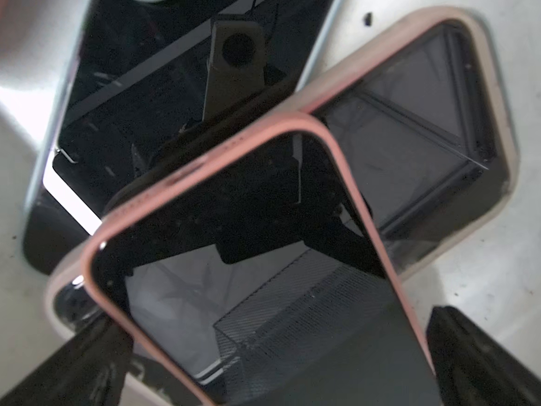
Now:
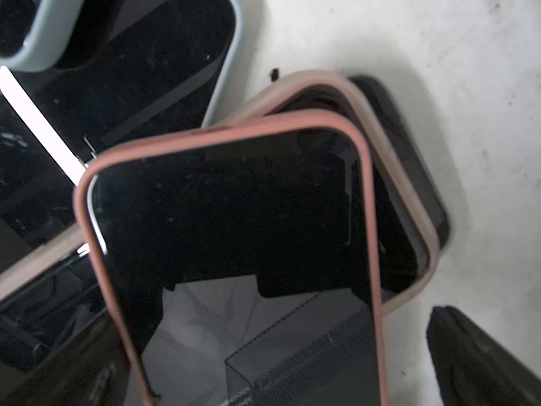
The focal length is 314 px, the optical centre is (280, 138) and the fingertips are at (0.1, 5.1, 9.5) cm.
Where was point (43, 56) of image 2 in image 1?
out of view
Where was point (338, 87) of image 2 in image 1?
[465, 22]
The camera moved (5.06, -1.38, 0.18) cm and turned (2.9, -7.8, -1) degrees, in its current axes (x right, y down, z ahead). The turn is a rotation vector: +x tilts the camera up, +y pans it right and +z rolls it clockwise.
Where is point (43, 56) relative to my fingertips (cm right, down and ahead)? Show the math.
Match in image 1: out of view, so can't triangulate
Estimated depth ≈ 9.1 cm
Right of the camera ≈ -6.9 cm
Down from the camera ≈ -2.2 cm
Offset = (right, down, depth) - fingertips = (-6.9, -2.2, 9.1) - (0.1, 5.1, 9.5) = (-7.0, -7.3, -0.4) cm
If I closed now, would that point be between the fingertips? no
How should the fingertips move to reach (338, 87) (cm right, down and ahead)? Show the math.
Match in image 1: (465, 22)
Lens distortion: small
With the camera's turn undone = (465, 22) rotated by (-2.9, 7.8, 1) degrees = (526, 33)
Disparity in x = 526 - 338 = 188 px
Pixels from centre = 526 - 280 = 246 px
Depth = (focal length * move right - pixels from centre * move ahead) / disparity = (314 * 5.06 - 246 * 0.18) / 188 = (1588.84 - 44.28) / 188 = 1544.56 / 188 = 8.2 cm
Right of the camera = (x - centre x) * depth / focal length = (338 - 280) * 8.2 / 314 = 1.5 cm
Down from the camera = (y - centre y) * depth / focal length = (87 - 138) * 8.2 / 314 = -1.3 cm
Offset = (right, down, depth) - fingertips = (1.5, -1.3, 8.2) - (0.1, 5.1, 9.5) = (1.4, -6.4, -1.3) cm
If I closed now, would that point be between the fingertips? no
